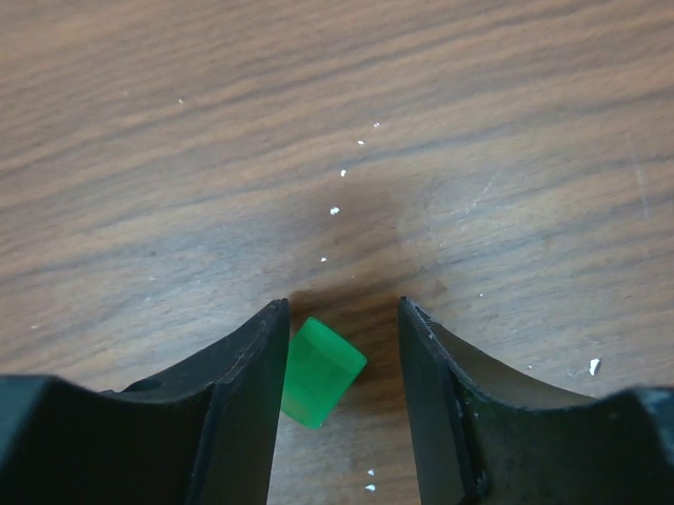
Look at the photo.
Input: How far is the spot at pixel (x=316, y=415) from me, looking through this camera (inches)? Answer in a sentence.
Output: It's about 5.6 inches away.
Input: What's the camera's distance to the spot at pixel (x=451, y=260) (inches)? Tell me briefly.
Output: Depth: 6.0 inches.
Input: In this picture, how far from the camera is the spot at pixel (x=585, y=169) (inches)? Answer in a sentence.
Output: I'd estimate 5.8 inches.
Input: How far back from the lens is the spot at pixel (x=326, y=324) (inches)? Answer in a sentence.
Output: Its depth is about 6.1 inches.
Input: What's the z-distance of the spot at pixel (x=403, y=413) from the camera (inches)? Tell me briefly.
Output: Depth: 6.1 inches.
Input: What distance is the spot at pixel (x=114, y=245) from the camera at (inches)? Answer in a sentence.
Output: I'd say 6.3 inches.
Input: Please report the distance between the lens and the spot at pixel (x=74, y=67). (in inches) Answer in a sentence.
Output: I'd say 6.2 inches.
Input: dist the spot at pixel (x=403, y=413) to the spot at pixel (x=316, y=415) (inches)? Answer in a sentence.
Output: It's about 1.4 inches.
